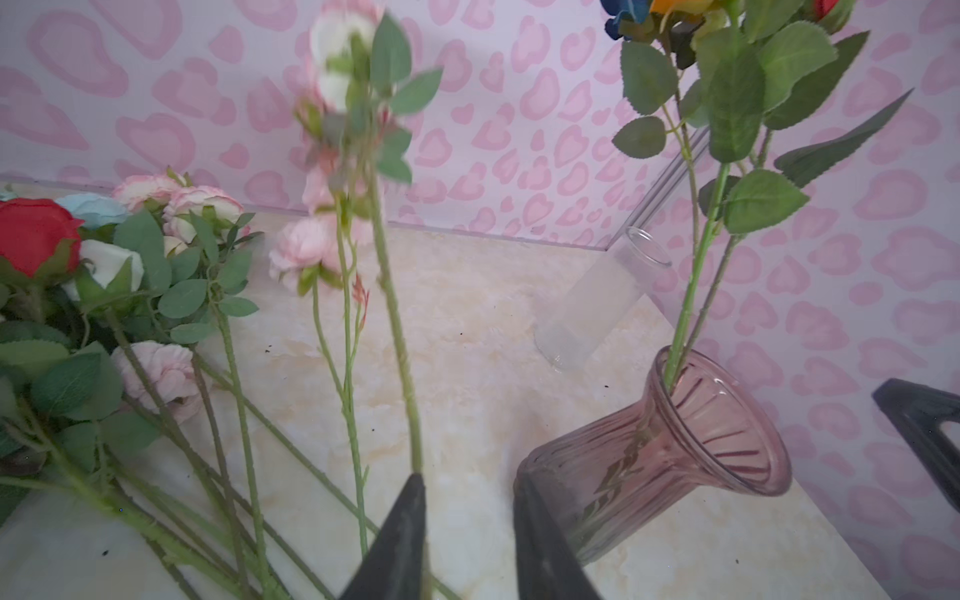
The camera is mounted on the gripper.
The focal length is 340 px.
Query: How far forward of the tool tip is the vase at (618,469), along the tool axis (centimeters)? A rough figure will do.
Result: 11
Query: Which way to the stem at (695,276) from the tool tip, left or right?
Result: right
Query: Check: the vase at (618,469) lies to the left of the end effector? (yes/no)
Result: No
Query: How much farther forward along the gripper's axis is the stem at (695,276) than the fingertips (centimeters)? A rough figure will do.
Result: 14
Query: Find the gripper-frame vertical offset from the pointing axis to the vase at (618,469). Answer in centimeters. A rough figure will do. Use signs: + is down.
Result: 13
